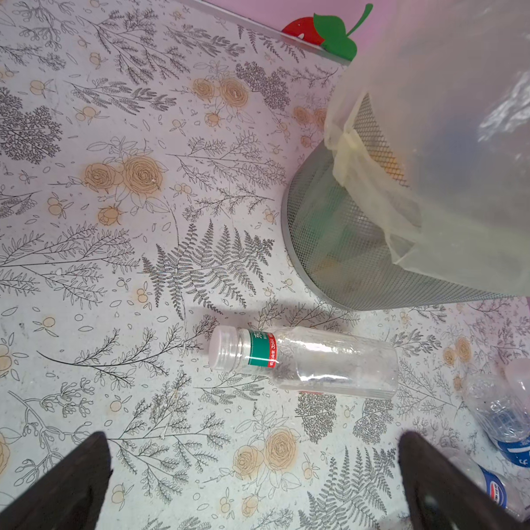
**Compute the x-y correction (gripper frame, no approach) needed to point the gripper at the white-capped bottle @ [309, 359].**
right 0.047 meters / down 0.105 meters

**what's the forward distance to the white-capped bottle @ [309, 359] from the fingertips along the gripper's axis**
~0.154 meters

